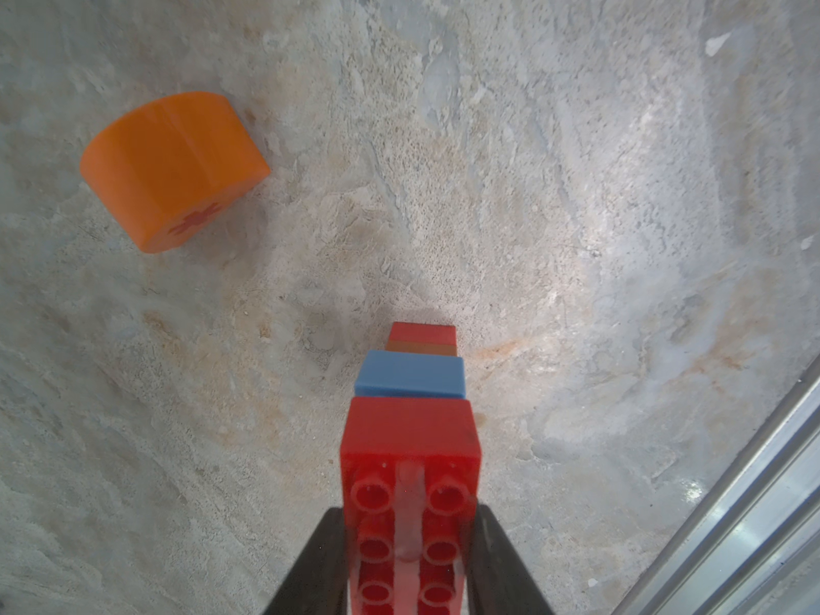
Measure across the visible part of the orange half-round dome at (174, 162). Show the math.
Actual size ≈ 5.5 cm
Edges: (109, 211), (237, 115)
Size in pixels = √((237 - 109)² + (211 - 115)²) = 160 px
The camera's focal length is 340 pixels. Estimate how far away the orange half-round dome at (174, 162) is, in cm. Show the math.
Distance = focal length × actual size / size in pixels = 340 × 5.5 / 160 = 11.7 cm
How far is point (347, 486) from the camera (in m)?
0.080
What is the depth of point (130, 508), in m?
0.241
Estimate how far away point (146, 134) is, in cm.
11.3
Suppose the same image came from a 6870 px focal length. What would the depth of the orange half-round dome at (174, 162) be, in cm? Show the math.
Distance = focal length × actual size / size in pixels = 6870 × 5.5 / 160 = 236.2 cm
